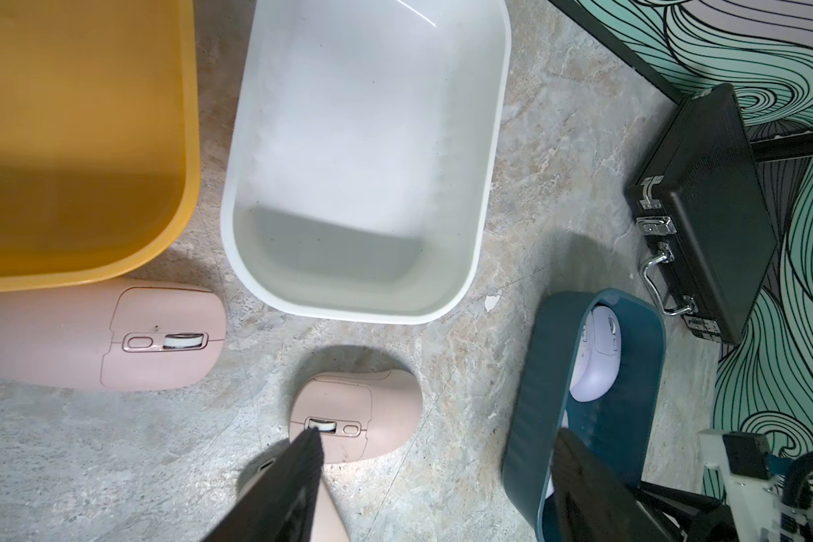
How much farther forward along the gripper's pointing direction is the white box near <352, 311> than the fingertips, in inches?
About 4.0 inches

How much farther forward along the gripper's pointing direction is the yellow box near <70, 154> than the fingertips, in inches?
About 4.8 inches

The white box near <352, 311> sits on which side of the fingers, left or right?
Left

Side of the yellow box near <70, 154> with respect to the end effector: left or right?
Left

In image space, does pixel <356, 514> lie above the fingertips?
No

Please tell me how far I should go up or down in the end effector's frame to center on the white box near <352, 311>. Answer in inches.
1.3 inches down

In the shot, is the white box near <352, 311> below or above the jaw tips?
Above

